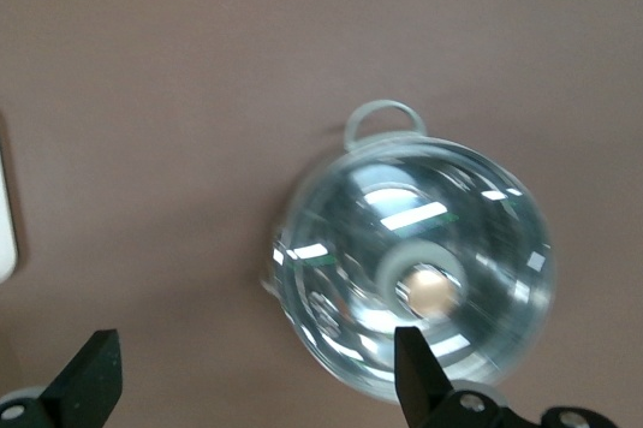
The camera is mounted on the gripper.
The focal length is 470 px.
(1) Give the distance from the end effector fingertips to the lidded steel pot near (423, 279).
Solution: 25.0 centimetres
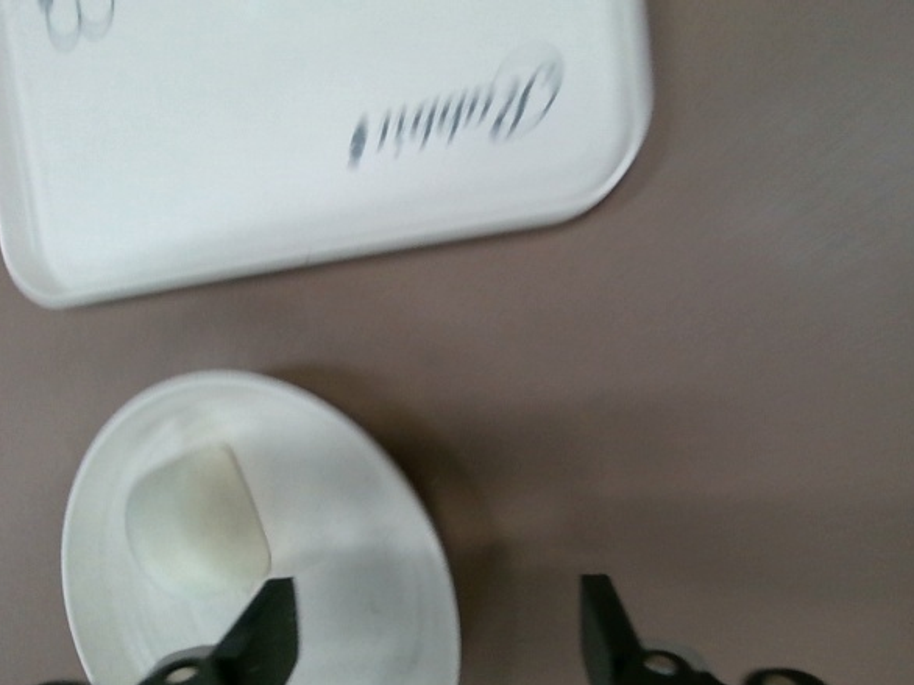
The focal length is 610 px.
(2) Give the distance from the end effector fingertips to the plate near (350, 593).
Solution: 9.5 centimetres
